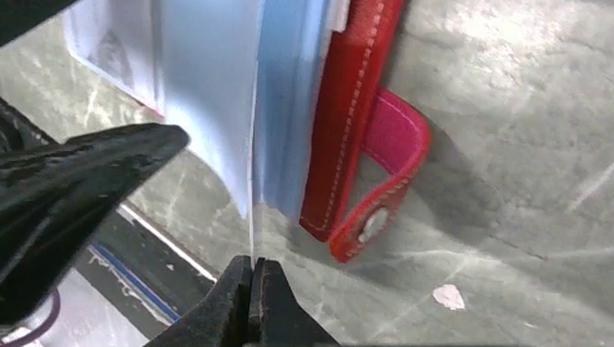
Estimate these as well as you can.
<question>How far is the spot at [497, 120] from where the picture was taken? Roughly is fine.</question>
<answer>5in</answer>
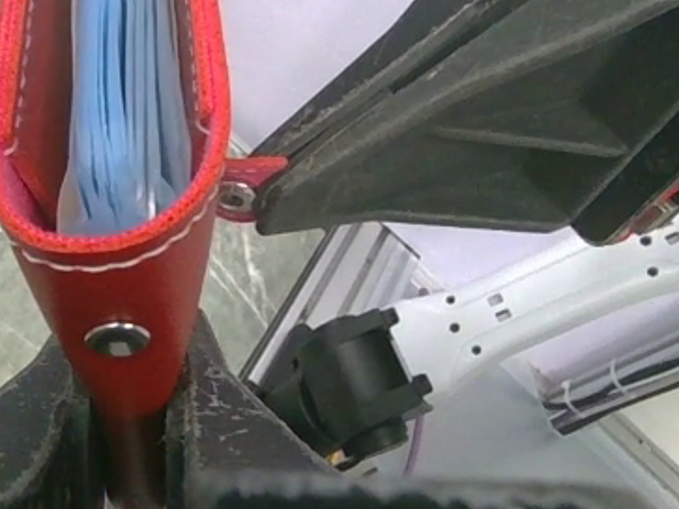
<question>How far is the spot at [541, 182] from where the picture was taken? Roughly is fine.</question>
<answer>7in</answer>
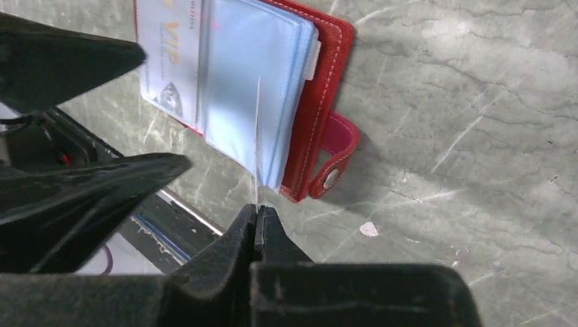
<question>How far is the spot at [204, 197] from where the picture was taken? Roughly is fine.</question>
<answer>11in</answer>
